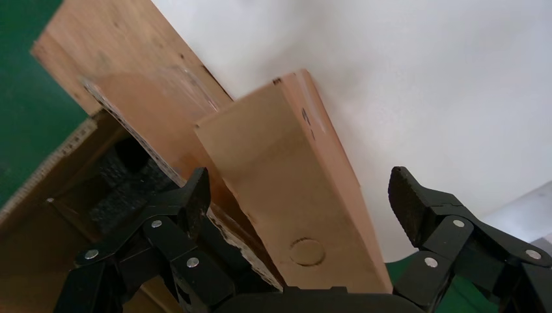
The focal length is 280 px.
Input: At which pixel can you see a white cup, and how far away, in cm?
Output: I don't see the white cup anywhere in the frame.
